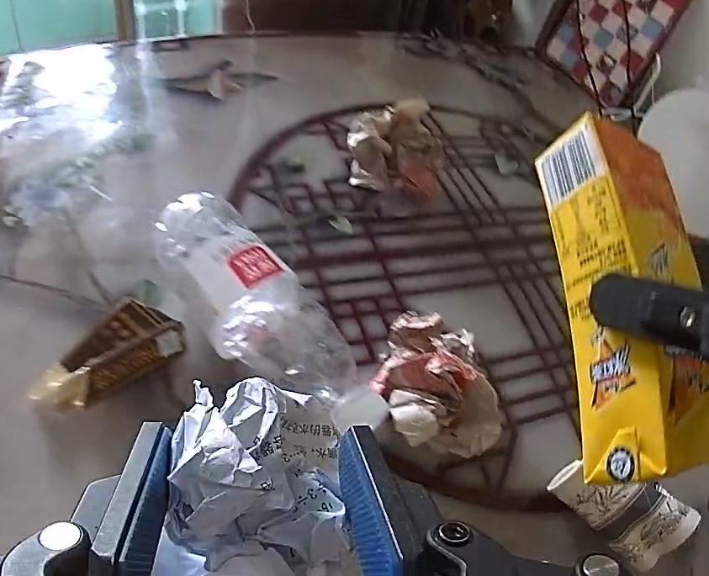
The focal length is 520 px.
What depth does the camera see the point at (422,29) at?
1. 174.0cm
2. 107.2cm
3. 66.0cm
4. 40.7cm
2
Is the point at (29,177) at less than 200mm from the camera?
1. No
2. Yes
1
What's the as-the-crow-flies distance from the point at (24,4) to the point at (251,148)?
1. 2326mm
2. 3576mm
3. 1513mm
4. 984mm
1
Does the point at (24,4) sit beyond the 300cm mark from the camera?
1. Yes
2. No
2
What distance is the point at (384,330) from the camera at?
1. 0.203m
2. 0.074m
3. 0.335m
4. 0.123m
3
